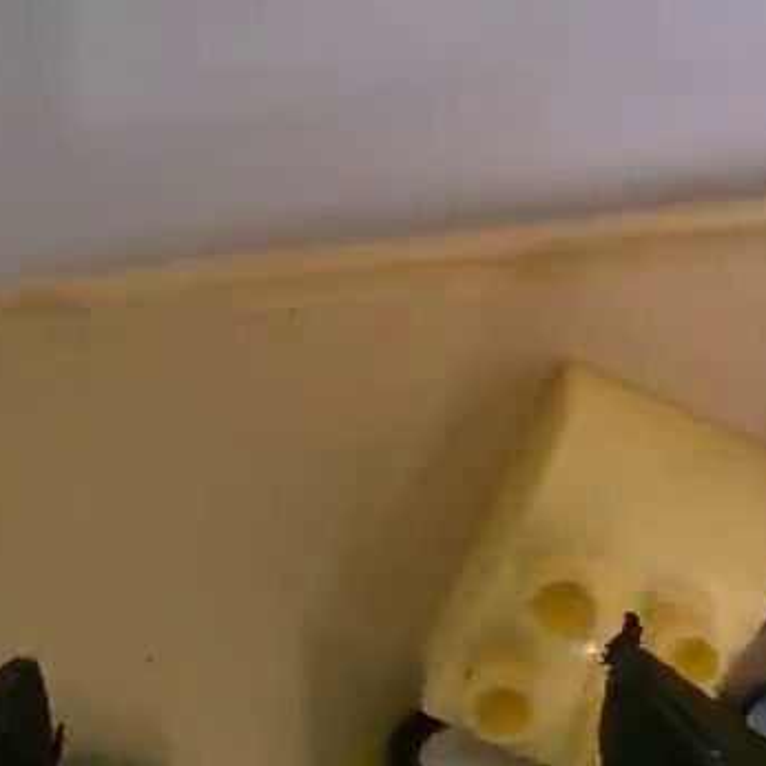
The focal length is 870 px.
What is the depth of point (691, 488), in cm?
11.4
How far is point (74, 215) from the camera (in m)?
0.132
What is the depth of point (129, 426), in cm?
13.6
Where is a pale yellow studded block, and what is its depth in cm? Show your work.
Pixel: (645, 510)
Edges: (536, 757), (697, 419)
Span in the image = sqrt((697 - 536)^2 + (757 - 419)^2) = 374 px
Actual span: about 5.0 cm
Distance = focal length * actual span / span in the image = 870 * 5.0 / 374 = 11.6 cm
